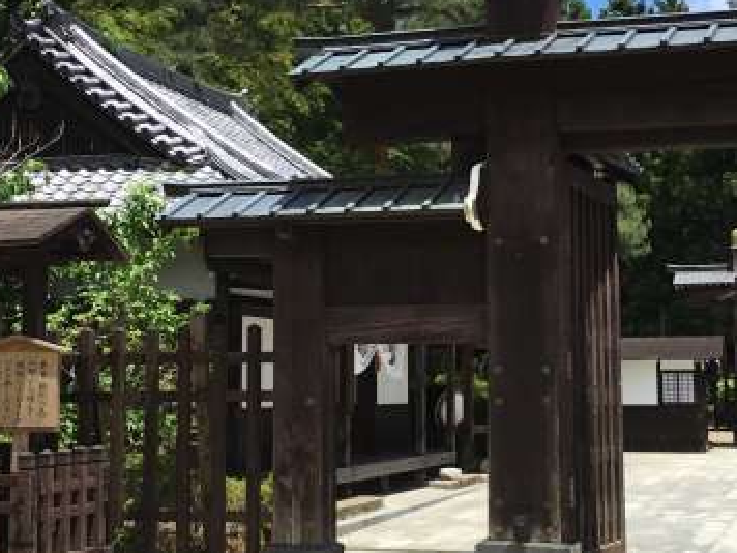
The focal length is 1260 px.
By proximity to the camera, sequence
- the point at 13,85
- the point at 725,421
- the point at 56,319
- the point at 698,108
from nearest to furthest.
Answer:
the point at 698,108
the point at 56,319
the point at 13,85
the point at 725,421

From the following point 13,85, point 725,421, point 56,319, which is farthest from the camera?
point 725,421

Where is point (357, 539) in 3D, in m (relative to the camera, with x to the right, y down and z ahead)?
(-0.12, 2.81, 13.67)

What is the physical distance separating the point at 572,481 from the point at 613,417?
1216 millimetres

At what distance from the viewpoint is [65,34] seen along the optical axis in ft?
57.3

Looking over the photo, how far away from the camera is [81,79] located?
17.1 meters

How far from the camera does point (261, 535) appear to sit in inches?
436

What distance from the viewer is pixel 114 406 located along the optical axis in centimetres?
989

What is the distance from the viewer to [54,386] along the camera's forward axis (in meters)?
8.97

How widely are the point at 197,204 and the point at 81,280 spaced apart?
4420 millimetres

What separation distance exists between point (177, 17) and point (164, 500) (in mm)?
19159

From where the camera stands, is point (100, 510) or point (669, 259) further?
point (669, 259)

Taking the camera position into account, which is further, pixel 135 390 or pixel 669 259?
pixel 669 259

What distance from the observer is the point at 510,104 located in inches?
360

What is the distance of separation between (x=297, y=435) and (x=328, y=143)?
19.8 m

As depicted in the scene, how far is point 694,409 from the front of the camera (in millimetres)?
29225

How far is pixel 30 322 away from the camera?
9590 mm

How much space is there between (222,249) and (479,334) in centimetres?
220

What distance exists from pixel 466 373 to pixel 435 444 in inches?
54.3

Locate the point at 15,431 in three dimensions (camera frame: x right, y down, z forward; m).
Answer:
(-2.48, 1.09, 8.93)

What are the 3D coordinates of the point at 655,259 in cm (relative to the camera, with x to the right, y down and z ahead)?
(944, -56, 4145)

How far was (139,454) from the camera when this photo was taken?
10956 mm
